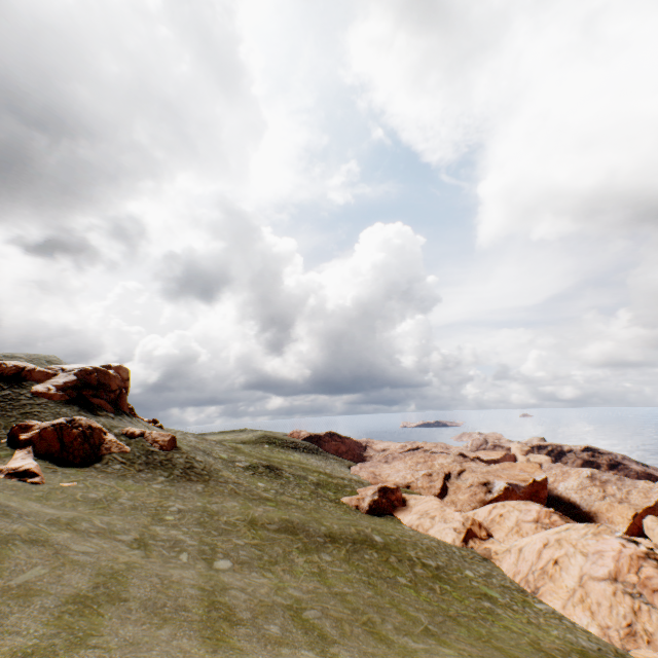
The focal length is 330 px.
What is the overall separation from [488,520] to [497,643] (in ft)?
91.8

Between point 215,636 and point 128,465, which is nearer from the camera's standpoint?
point 215,636

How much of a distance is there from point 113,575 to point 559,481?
9445 cm

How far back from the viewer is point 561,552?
82.8ft

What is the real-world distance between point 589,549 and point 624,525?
48.2m

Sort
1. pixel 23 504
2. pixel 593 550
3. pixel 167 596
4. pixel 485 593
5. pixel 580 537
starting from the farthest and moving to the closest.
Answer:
pixel 580 537
pixel 593 550
pixel 485 593
pixel 23 504
pixel 167 596

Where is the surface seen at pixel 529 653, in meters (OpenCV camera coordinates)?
(9.18, 14.82, 15.03)

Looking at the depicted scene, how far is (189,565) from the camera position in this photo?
14.5 metres

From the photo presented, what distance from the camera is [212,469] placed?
3378 cm

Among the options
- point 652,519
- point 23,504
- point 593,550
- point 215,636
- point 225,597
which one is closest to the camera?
point 215,636

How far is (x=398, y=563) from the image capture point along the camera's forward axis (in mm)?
23391

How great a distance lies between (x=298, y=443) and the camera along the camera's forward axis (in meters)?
78.8

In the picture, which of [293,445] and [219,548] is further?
[293,445]

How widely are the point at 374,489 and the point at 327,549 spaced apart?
925 inches

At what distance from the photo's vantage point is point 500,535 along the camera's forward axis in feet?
121

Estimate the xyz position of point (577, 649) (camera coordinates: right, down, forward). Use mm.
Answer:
(12924, 16670, 17125)

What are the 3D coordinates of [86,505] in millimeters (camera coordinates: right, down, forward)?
(-14316, 10426, 19453)

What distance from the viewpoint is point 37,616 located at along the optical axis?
6957 mm

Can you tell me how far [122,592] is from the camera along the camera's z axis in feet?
30.6

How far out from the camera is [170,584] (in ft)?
36.1

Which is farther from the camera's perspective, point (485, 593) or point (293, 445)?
point (293, 445)

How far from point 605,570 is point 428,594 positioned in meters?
13.2

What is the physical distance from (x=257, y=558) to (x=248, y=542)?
2462mm
